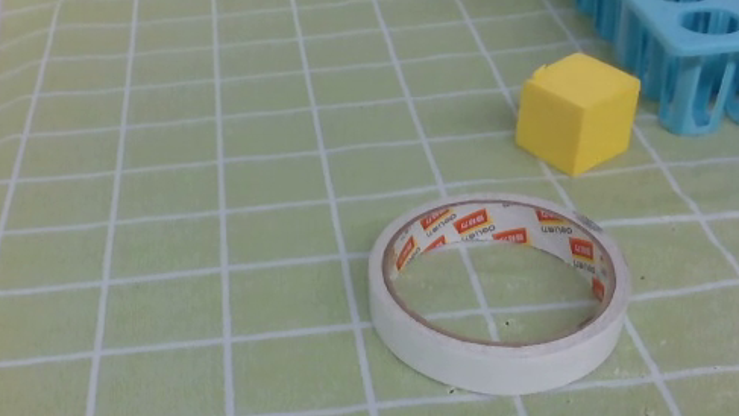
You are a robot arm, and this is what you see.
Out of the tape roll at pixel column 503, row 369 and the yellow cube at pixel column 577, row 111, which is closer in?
the tape roll

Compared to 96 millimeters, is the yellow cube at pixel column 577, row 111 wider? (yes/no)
no

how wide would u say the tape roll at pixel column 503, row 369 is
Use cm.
9.1 centimeters

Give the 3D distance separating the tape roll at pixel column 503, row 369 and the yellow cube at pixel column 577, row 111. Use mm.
141 millimeters

